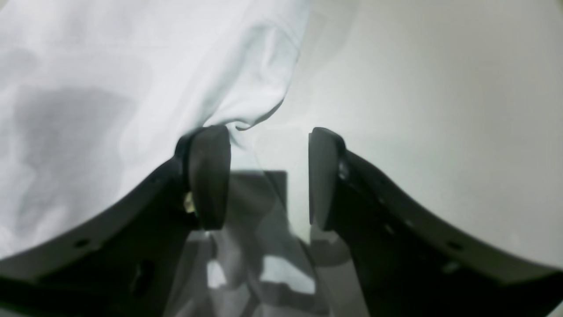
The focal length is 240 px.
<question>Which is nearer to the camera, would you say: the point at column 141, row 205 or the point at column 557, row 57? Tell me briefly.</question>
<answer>The point at column 141, row 205 is nearer the lens.</answer>
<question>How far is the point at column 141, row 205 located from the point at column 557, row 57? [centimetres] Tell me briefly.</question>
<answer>approx 19.1cm</answer>
